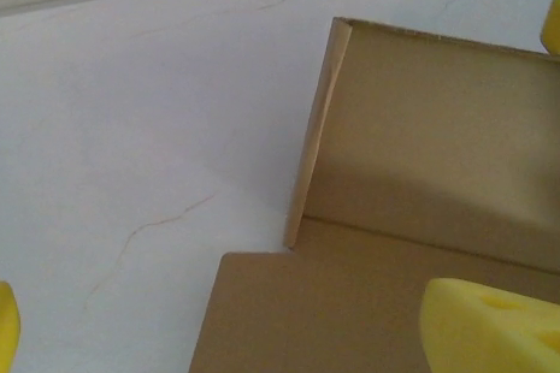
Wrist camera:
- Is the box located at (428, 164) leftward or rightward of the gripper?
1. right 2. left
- 1.
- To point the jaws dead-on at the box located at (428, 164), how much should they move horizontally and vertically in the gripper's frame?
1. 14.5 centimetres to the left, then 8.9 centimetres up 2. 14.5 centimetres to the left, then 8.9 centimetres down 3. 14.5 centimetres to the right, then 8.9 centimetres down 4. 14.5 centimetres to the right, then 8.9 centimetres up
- 3.
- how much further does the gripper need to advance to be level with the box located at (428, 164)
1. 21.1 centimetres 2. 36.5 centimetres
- 1.
